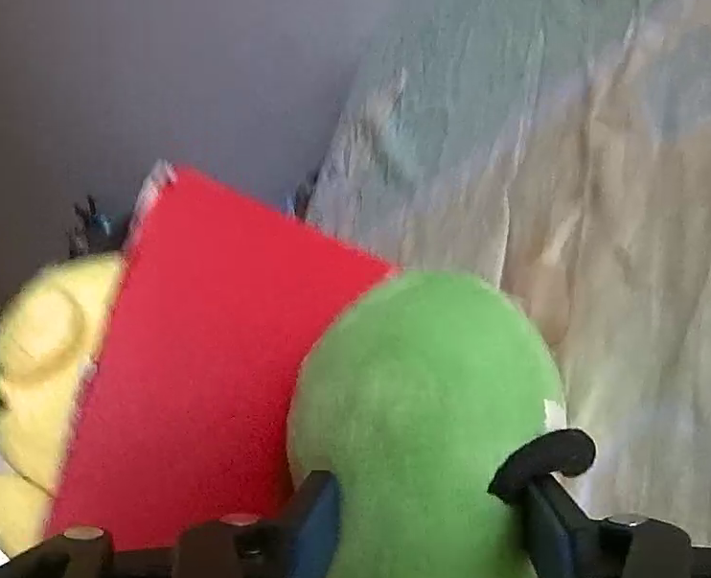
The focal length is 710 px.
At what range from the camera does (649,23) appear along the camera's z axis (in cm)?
24.0

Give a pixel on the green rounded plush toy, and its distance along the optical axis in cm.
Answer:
(424, 457), 12.7 cm

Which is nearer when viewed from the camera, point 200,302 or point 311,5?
point 200,302

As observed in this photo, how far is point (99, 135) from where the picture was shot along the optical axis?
3.084 ft

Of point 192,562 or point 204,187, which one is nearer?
point 192,562

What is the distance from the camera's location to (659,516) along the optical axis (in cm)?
14.9

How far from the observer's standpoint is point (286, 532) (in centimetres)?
10.0

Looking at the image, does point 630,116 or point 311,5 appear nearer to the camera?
point 630,116

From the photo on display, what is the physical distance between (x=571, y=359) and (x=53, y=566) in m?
0.164

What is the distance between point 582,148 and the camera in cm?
25.0

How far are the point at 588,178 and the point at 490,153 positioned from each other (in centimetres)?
9.4

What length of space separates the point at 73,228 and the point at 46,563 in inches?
48.46

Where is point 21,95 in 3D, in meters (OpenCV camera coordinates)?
(-0.467, -0.268, 0.892)

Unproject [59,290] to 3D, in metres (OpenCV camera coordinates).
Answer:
(-0.095, 0.000, 0.217)

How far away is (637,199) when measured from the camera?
20.7 centimetres

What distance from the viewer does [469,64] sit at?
0.409 metres

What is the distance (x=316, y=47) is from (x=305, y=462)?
627 millimetres

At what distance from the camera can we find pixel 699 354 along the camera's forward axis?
6.25 inches
